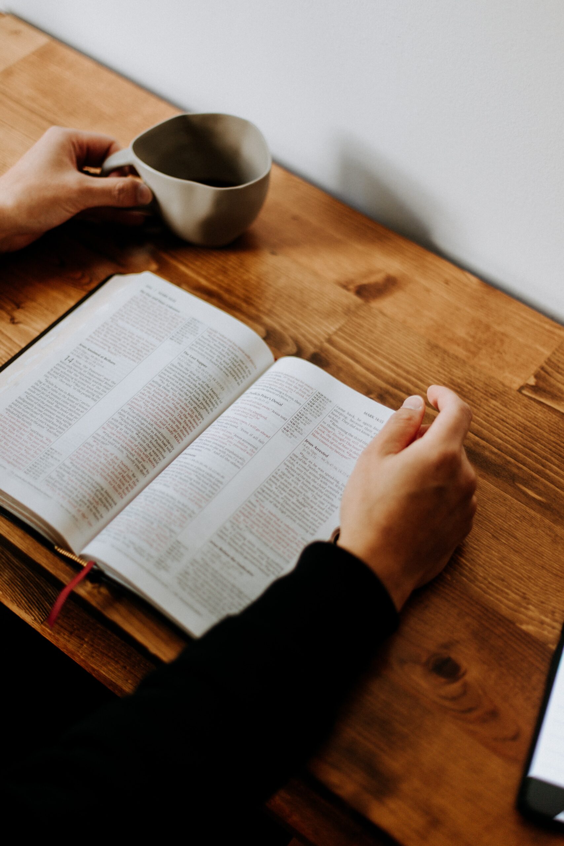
[INFO] camera depth of the ceramic mug near (201, 174): 60 centimetres.
[INFO] the surface at (262, 504) distance from lens: 46 centimetres.
[INFO] the surface at (454, 132) z distance from camera: 53 centimetres.
[INFO] the surface at (508, 194) observed depth: 54 centimetres.
[INFO] measured depth of the surface at (276, 448): 48 centimetres.
